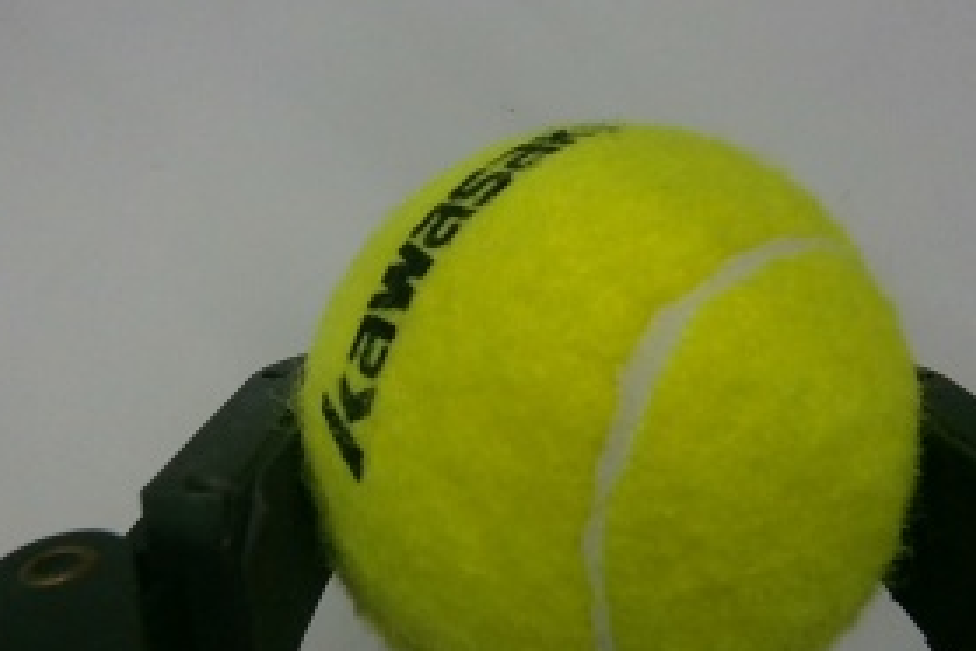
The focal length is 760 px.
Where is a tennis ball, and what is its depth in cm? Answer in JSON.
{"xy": [606, 400], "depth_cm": 6.1}
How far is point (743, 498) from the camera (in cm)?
6.2
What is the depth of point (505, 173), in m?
0.073
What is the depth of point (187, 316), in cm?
17.9
